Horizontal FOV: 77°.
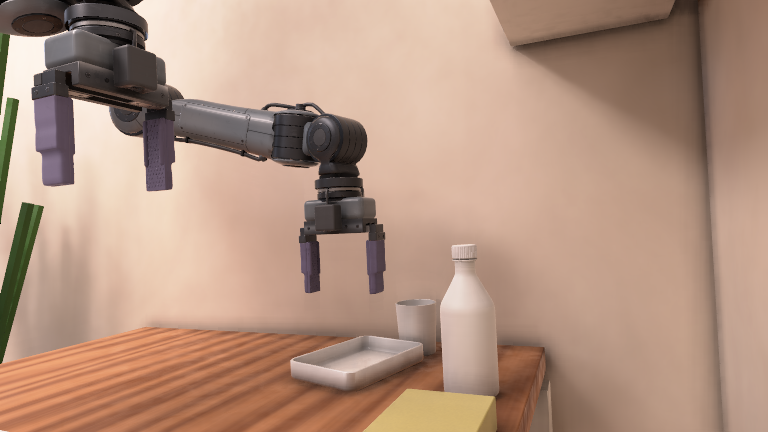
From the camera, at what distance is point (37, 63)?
1342 mm

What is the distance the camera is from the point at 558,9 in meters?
0.702

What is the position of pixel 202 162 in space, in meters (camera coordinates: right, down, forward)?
(-0.417, -0.123, 1.116)

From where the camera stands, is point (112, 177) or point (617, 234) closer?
point (617, 234)

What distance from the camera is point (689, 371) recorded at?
0.745 m

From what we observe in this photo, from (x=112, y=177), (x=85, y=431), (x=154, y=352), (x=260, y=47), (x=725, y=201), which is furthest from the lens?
(x=112, y=177)

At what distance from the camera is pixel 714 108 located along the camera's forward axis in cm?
67.9

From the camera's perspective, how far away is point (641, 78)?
0.769 metres

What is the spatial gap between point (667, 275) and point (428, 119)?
1.557ft

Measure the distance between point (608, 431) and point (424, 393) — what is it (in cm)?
44.1

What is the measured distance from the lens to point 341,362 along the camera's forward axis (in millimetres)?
777

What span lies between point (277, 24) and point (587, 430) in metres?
0.976

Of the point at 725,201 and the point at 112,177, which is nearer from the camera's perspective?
the point at 725,201

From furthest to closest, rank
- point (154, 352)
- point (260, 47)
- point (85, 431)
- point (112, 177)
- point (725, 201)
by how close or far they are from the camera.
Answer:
point (112, 177) > point (260, 47) > point (154, 352) > point (725, 201) > point (85, 431)

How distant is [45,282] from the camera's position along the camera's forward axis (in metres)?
1.332

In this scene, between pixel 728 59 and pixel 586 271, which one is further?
pixel 586 271

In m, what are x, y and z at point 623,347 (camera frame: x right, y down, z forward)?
(0.385, 0.211, 0.780)

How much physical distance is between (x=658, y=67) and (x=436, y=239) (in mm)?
454

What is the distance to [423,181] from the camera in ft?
2.984

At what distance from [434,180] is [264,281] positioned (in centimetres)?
43.5

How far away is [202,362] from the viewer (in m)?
0.833

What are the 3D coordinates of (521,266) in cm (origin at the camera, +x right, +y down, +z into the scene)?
(23.8, 8.8, 84.1)

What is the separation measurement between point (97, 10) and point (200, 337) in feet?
2.483
